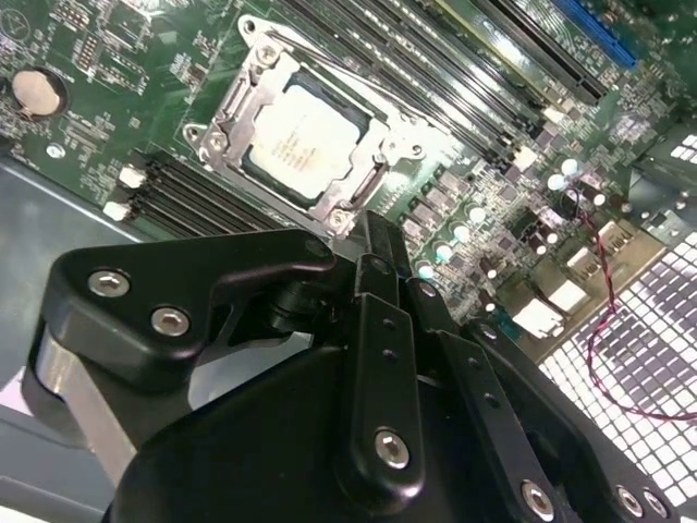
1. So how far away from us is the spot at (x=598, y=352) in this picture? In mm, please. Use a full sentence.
The distance from the camera to the spot at (x=598, y=352) is 205 millimetres.
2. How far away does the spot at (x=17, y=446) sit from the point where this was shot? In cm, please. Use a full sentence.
Relative to the camera, the spot at (x=17, y=446) sits at a depth of 28.7 centimetres.
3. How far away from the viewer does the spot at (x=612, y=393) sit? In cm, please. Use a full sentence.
The camera sees the spot at (x=612, y=393) at a depth of 18.9 centimetres.
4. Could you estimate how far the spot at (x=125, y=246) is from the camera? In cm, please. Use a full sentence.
The spot at (x=125, y=246) has a depth from the camera of 8.0 centimetres.
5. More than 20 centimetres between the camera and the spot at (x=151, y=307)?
No.
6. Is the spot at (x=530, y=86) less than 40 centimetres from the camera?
Yes.
